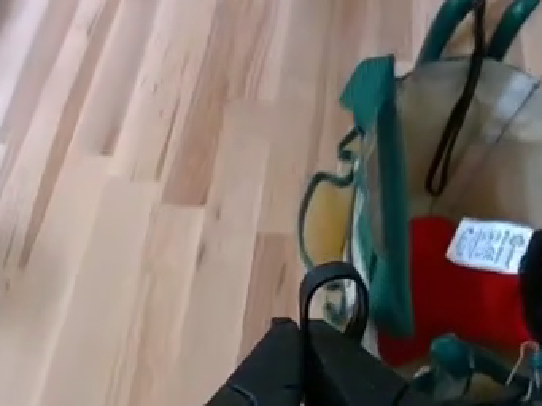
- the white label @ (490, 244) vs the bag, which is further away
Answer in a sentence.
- Between the white label @ (490, 244) and the bag, the more distant from the lens is the bag.
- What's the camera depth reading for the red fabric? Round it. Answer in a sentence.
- The red fabric is at a depth of 0.27 m.
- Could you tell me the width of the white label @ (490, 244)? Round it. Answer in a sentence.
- The white label @ (490, 244) has a width of 0.04 m.
